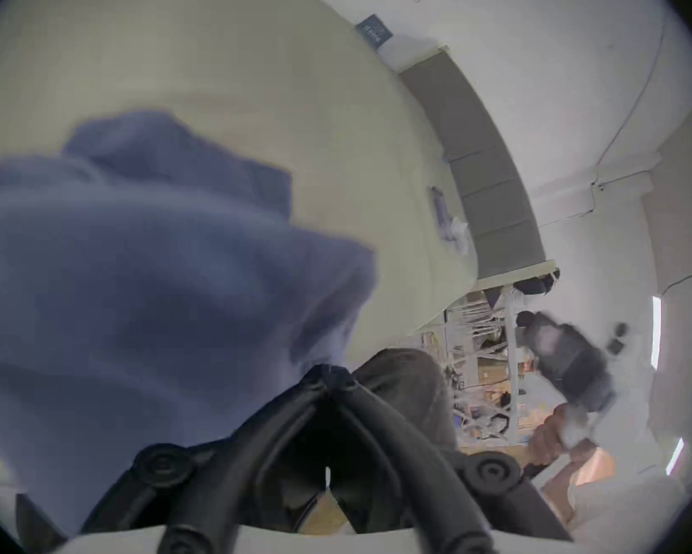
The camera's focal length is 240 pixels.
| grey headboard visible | True. |
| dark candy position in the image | Not in the image. |
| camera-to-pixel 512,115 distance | 141.5 cm. |
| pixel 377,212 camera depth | 30.9 cm. |
